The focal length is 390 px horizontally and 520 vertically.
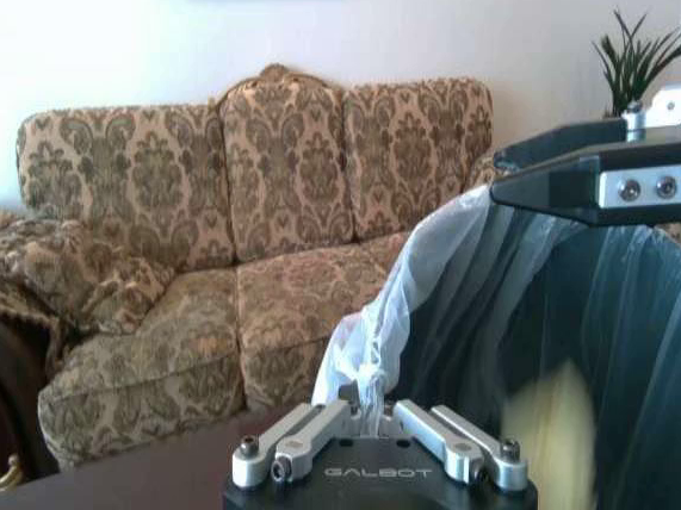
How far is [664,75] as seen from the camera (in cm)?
248.0

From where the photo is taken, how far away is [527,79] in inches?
89.00

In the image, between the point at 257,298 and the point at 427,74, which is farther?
the point at 427,74

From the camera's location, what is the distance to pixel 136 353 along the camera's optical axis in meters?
1.11

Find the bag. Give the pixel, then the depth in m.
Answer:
[371,353], 0.216 m

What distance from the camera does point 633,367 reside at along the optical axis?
25.5 centimetres

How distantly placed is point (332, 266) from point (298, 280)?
0.16m

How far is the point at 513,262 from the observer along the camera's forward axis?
271 millimetres

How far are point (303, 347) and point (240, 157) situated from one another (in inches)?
30.79

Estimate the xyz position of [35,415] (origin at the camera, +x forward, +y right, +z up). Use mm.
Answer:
(1066, -842, -332)

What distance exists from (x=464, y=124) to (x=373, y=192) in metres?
0.52

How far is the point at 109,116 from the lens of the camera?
1.52 meters

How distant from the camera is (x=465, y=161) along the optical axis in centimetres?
187.4

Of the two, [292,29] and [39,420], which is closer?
[39,420]

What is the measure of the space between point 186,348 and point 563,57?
239.1 cm

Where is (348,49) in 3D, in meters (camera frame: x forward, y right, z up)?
(1.970, 0.041, 0.780)

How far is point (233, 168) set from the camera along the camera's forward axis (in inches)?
65.12
